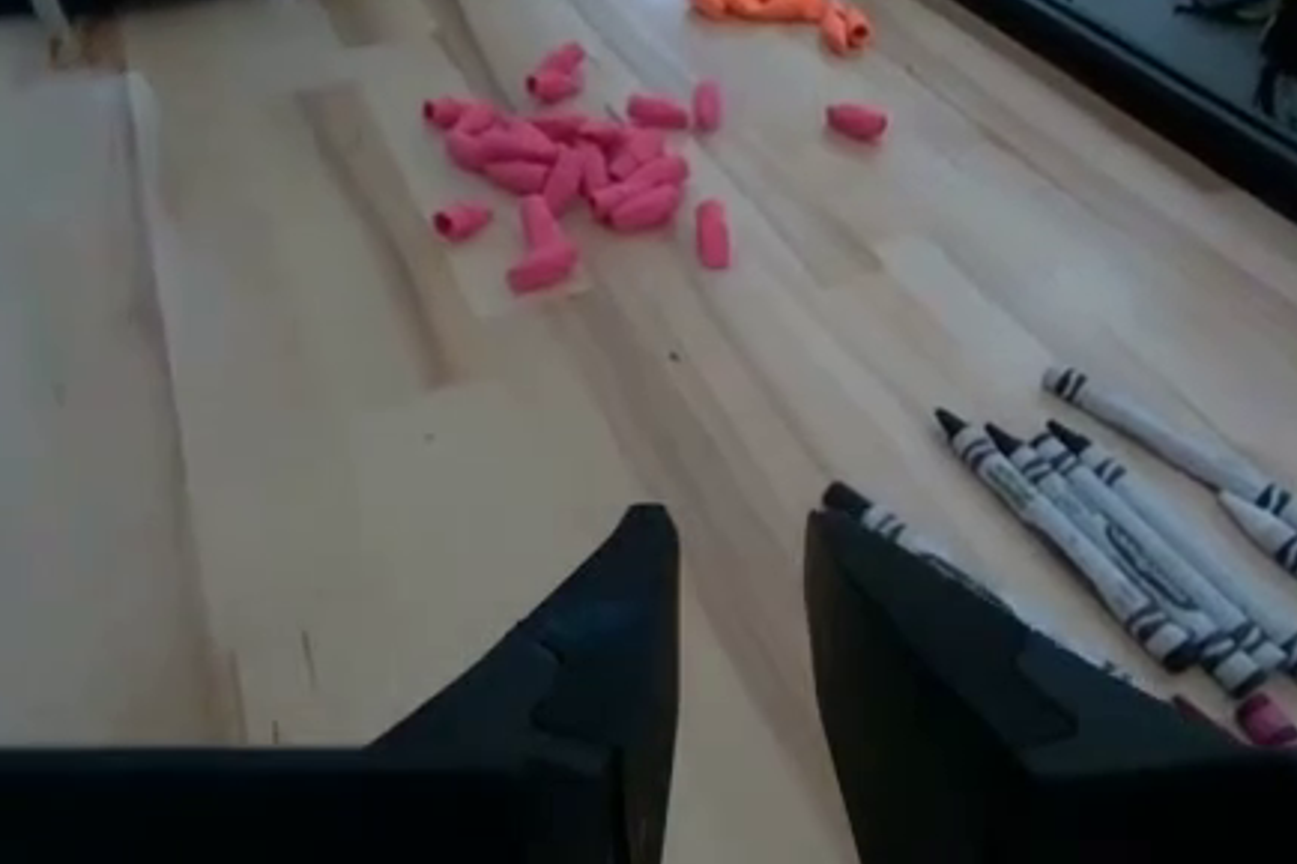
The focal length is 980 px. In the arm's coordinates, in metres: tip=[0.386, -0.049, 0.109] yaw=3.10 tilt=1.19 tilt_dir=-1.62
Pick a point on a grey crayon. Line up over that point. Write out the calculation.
Grey crayon: pixel (1217, 464)
Spot straight below the gripper: below the picture
Offset right in the picture ≈ 0.142 m
Offset up in the picture ≈ 0.113 m
Picture right, in the arm's axes = (cos(yaw), sin(yaw)) = (cos(3.10), sin(3.10)) = (-0.999, 0.042)
Picture up, in the arm's axes = (-sin(yaw), cos(yaw)) = (-0.042, -0.999)
Move = offset right × picture right + offset up × picture up = 0.142 × (-0.999, 0.042) + 0.113 × (-0.042, -0.999) = (-0.147, -0.107) m
New position = tip + move = (0.386, -0.049) + (-0.147, -0.107) = (0.239, -0.156) m
Length of the move = √((-0.147)² + (-0.107)²) = 0.182 m
Lined up already (within 0.02 m)? 0.182 ≥ 0.02, so no
